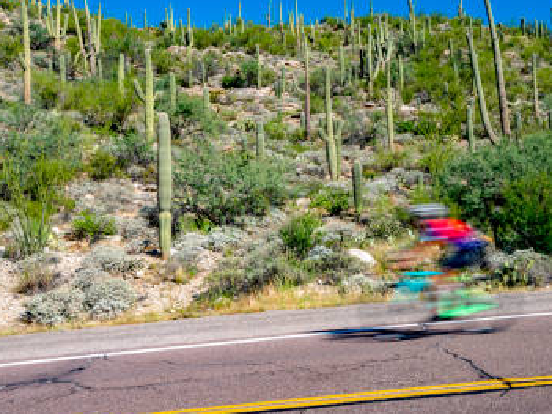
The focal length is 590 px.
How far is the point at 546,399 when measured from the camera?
467 centimetres

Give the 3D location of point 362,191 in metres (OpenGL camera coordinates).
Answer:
(2.84, 0.52, -19.07)

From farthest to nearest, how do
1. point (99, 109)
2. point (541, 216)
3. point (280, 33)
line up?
point (280, 33), point (99, 109), point (541, 216)

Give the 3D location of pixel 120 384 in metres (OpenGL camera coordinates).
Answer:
(-1.58, -1.81, -6.06)

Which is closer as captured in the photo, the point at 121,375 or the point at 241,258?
the point at 121,375

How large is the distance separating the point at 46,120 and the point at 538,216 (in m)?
16.4

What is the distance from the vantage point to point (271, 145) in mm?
28374

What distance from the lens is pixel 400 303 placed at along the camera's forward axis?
29.2 ft

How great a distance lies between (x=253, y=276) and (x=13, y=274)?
5.62 m

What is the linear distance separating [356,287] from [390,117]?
18.0 meters

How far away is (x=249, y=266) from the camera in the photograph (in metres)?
12.4

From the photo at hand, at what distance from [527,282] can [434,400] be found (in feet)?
22.5

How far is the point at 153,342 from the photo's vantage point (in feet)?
26.6

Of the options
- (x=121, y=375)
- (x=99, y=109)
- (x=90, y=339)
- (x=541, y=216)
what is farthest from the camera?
(x=99, y=109)

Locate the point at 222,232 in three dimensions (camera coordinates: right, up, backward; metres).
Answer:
(-1.45, -0.69, -16.08)

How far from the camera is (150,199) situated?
19787 mm

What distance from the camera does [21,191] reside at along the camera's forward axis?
15645 mm

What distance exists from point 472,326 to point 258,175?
1125 centimetres

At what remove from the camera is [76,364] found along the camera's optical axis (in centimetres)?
712

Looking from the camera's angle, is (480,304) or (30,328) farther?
(30,328)

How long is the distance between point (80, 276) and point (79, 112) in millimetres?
15611

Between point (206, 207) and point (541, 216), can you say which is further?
point (206, 207)

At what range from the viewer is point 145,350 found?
763cm
